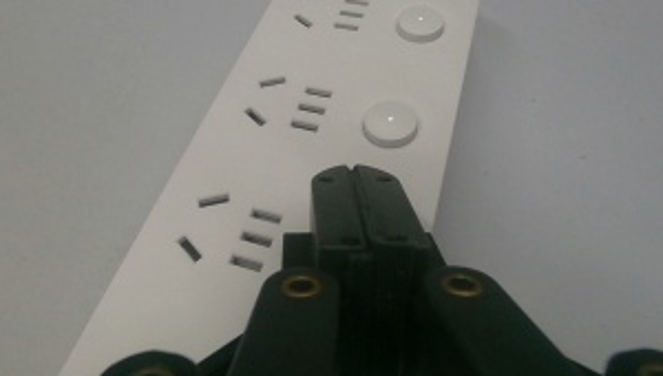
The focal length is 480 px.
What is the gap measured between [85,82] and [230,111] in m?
0.09

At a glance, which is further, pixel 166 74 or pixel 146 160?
pixel 166 74

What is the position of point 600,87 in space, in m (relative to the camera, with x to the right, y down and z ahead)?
(0.098, -0.037, 0.183)

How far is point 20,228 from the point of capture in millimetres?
148

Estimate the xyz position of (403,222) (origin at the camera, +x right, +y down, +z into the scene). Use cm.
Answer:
(1.2, 0.6, 8.1)

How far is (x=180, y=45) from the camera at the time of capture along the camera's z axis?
0.20 metres

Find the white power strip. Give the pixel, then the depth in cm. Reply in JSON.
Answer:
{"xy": [317, 122], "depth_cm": 13.5}

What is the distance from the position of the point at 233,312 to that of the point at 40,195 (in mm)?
97

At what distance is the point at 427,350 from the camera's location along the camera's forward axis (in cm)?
7.0

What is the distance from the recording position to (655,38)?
0.20 meters

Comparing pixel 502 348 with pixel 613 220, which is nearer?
pixel 502 348

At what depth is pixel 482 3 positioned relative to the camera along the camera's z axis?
0.21 metres

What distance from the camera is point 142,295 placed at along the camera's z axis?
106 millimetres

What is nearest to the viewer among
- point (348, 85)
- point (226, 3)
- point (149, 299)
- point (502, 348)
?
point (502, 348)

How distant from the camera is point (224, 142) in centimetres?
13.1

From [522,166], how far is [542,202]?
0.046 ft

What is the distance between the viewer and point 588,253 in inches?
5.76
